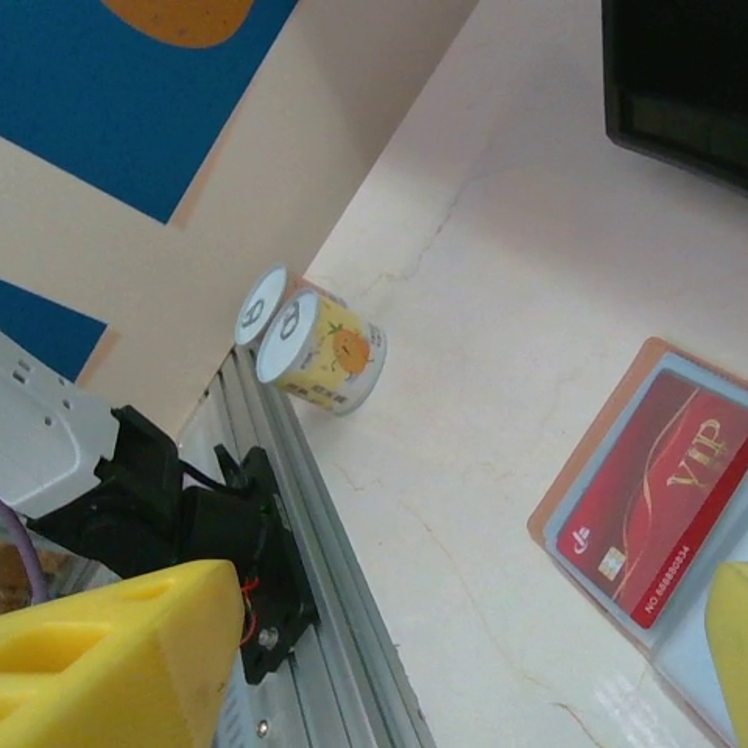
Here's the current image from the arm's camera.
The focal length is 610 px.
Does the red credit card lie left or right of the jaws? Tell me briefly.
Compared with the jaws, the red credit card is off to the right.
What distance along the pointing axis separates the jaws from the red credit card, in m? Tell me briefly.
The approach-axis offset between the TCP and the red credit card is 0.113 m.
